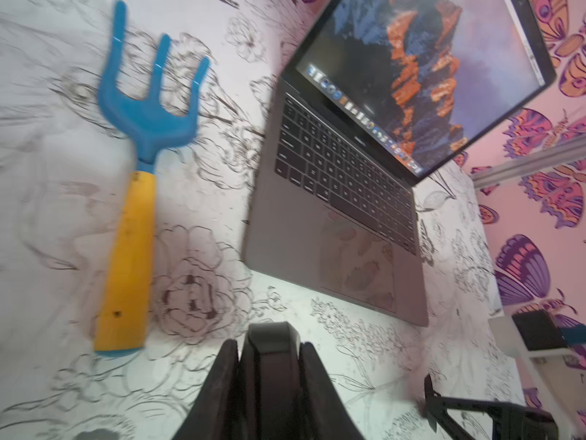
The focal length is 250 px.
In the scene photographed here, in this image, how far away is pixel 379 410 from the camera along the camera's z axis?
27.3 centimetres

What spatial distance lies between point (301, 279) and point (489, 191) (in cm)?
80.0

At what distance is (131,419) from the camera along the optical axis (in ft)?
0.444

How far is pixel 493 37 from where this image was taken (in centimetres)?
29.7

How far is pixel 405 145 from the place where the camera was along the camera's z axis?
1.255ft

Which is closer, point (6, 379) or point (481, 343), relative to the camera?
point (6, 379)

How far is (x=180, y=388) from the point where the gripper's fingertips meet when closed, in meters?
0.103

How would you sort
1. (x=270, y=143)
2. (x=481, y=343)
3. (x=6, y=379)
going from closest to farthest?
(x=6, y=379) < (x=270, y=143) < (x=481, y=343)

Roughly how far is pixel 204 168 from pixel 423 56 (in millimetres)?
279

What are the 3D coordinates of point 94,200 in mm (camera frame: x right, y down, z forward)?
(-128, -12, 147)

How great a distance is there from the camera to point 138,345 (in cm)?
13.0

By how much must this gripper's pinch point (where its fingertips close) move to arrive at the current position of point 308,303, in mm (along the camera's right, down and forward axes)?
(23, 27, 150)

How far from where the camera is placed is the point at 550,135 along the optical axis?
64.0 cm

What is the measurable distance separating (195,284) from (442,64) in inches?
13.92

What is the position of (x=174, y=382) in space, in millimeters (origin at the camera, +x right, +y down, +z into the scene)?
(-77, 98, 154)

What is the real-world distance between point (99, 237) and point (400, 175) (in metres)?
0.416

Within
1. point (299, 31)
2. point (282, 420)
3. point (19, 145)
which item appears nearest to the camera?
point (282, 420)

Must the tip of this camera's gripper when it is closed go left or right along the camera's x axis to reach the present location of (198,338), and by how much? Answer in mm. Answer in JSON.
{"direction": "left", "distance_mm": 58}

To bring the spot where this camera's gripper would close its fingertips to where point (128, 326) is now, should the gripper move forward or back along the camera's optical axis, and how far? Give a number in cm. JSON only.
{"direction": "forward", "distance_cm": 3.1}

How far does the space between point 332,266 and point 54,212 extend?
23.1 centimetres

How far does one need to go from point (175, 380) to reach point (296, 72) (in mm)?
302

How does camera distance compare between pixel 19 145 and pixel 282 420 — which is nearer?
pixel 282 420

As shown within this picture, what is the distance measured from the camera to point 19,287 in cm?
11.6

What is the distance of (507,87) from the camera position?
342 mm

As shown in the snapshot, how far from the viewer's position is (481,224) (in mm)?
707

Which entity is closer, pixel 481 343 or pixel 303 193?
pixel 303 193

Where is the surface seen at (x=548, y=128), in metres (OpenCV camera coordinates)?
(0.581, -0.196, 0.623)
